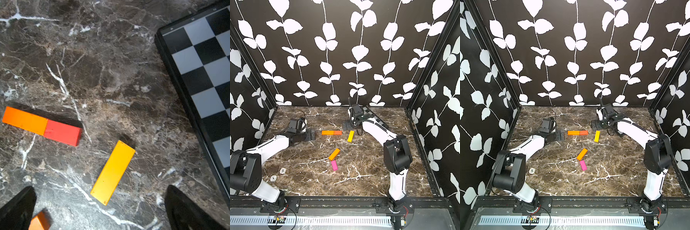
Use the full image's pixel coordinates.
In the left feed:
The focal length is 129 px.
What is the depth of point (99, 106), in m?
0.23
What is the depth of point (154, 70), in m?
0.22
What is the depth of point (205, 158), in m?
0.20
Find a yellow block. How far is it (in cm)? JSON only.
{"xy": [112, 172], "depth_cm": 20.0}
